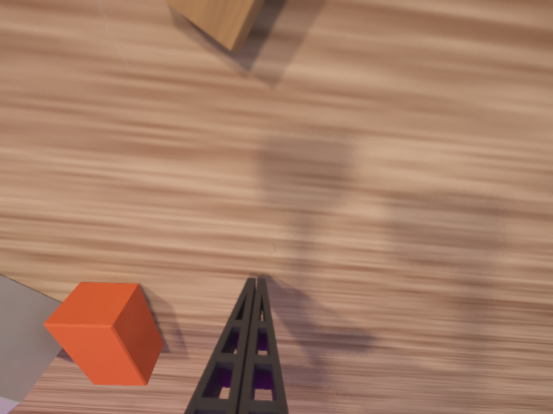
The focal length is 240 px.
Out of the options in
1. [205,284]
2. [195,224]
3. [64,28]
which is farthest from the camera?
[205,284]

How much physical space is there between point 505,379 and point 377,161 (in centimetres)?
22.7

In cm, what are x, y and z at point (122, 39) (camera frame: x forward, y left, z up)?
(7.2, 4.7, 5.1)

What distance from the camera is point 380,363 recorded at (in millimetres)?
175

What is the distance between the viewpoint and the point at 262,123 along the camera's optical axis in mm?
85

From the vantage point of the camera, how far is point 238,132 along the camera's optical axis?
87 millimetres

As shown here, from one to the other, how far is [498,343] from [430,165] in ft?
0.508

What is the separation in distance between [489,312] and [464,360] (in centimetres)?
5.8

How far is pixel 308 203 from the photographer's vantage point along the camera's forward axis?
10.3 cm

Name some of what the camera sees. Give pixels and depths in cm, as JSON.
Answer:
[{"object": "box", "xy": [108, 333], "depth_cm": 11.2}]

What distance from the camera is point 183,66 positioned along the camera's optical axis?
7.6 cm

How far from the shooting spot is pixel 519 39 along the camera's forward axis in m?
0.072

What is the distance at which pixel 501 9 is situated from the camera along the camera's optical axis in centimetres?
6.8

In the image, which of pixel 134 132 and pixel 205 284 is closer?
pixel 134 132

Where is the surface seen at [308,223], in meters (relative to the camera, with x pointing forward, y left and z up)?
(0.108, -0.015, -0.008)

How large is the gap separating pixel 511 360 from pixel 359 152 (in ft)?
0.679

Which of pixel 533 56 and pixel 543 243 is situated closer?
pixel 533 56

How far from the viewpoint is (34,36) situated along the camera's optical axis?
0.072 meters
